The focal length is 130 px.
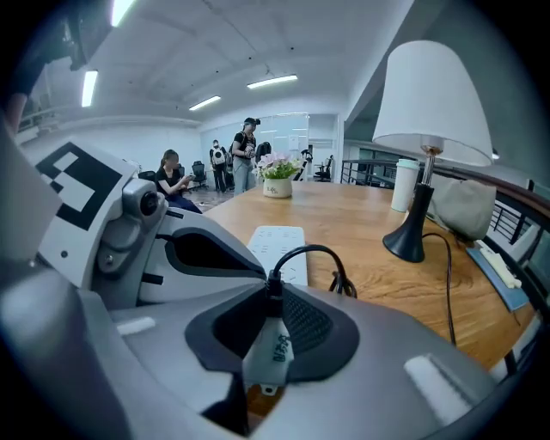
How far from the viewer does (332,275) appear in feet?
0.559

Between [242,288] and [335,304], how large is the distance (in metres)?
0.070

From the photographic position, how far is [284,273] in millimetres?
145

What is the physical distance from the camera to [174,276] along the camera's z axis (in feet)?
0.230

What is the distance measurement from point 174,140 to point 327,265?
228.43 inches

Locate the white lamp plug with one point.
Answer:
[267,347]

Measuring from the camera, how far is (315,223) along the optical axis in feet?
1.032

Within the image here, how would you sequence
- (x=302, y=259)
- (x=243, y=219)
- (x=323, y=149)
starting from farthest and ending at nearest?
1. (x=323, y=149)
2. (x=243, y=219)
3. (x=302, y=259)

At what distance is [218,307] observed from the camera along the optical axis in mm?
60

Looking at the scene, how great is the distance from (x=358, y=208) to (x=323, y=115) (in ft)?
13.922

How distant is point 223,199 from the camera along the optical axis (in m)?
3.245

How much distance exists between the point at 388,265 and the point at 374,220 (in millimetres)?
189

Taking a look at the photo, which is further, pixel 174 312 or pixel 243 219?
pixel 243 219

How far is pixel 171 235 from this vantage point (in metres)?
0.086

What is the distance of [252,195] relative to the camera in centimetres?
58.6

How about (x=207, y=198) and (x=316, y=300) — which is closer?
(x=316, y=300)

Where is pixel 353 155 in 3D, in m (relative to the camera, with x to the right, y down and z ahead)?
(3.255, -2.695, 4.656)

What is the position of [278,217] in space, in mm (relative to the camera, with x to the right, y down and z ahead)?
(8, -6, 357)
